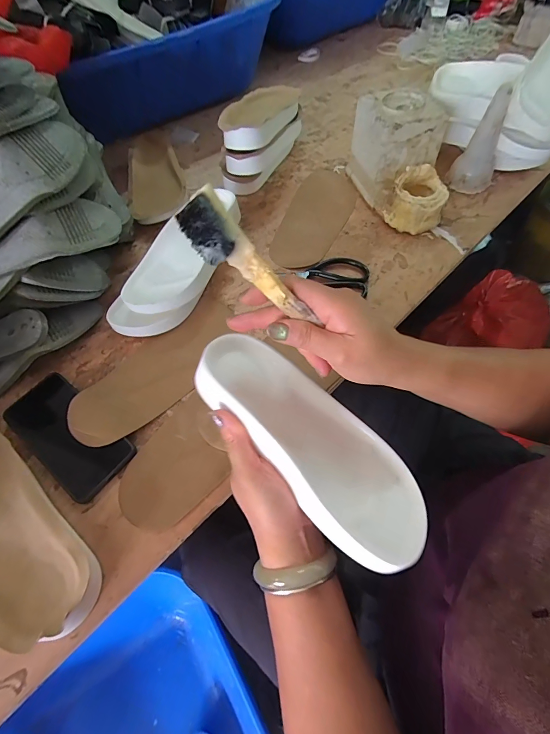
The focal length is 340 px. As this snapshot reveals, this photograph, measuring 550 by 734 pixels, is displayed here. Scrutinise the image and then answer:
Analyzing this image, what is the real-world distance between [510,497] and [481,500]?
0.036 meters

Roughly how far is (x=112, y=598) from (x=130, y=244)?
0.499 meters

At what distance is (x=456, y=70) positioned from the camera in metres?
0.539

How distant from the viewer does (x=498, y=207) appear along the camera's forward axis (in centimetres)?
56.0

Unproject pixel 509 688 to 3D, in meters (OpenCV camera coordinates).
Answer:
(0.110, 0.151, 0.161)

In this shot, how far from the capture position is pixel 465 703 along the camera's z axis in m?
0.176

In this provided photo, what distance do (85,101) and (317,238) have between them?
0.503 m

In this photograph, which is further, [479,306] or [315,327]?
[479,306]

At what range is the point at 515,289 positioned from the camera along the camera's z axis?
1076mm

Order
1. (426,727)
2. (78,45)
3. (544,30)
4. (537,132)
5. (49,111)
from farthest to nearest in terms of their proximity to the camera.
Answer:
(544,30) > (78,45) > (537,132) > (49,111) > (426,727)

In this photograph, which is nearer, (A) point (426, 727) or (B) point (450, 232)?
(A) point (426, 727)

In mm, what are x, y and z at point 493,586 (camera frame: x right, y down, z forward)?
(129, 130, 203)

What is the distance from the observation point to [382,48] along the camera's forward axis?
91.3 cm

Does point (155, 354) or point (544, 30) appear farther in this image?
point (544, 30)

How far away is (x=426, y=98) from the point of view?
519mm

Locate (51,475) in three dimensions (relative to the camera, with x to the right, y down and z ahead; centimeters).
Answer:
(-24.4, 11.9, 37.5)

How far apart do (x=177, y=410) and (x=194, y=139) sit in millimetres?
635

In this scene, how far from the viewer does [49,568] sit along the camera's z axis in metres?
0.318

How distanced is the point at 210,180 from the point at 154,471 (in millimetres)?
557

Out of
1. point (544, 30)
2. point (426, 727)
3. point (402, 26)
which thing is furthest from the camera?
point (402, 26)

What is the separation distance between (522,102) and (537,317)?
722 mm

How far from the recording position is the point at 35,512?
1.076 feet

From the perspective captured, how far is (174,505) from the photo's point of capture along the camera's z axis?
35.8 cm
